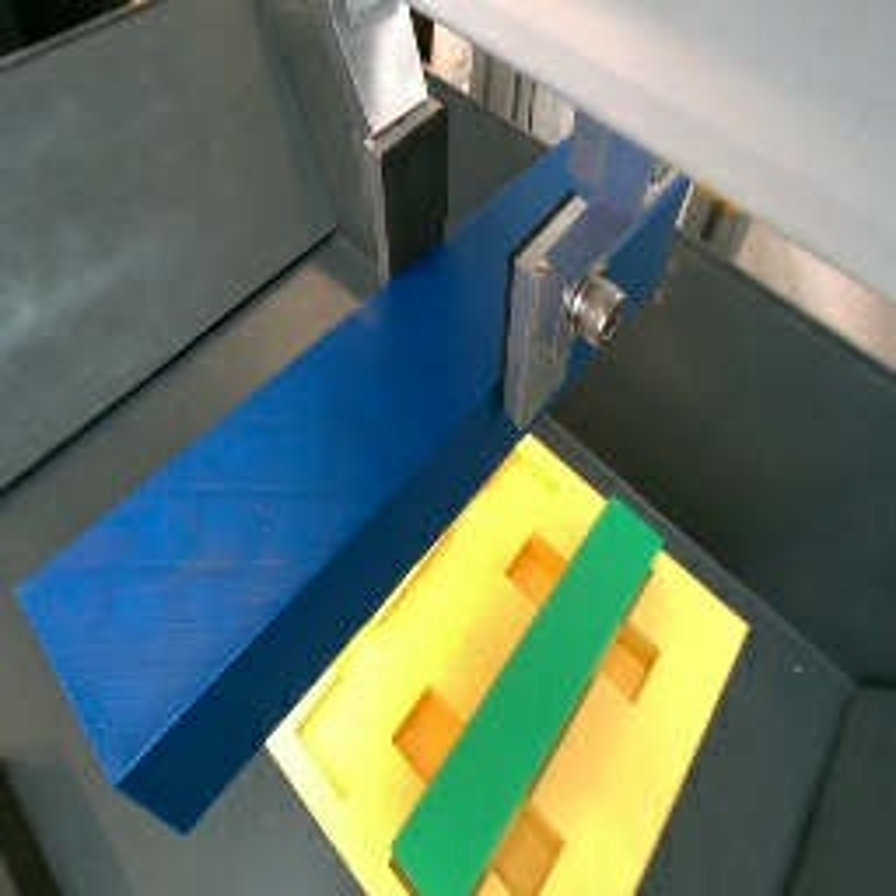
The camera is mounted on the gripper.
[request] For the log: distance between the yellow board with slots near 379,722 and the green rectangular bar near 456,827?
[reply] 6.8 centimeters
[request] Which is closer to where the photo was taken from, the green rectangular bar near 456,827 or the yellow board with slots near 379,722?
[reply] the green rectangular bar
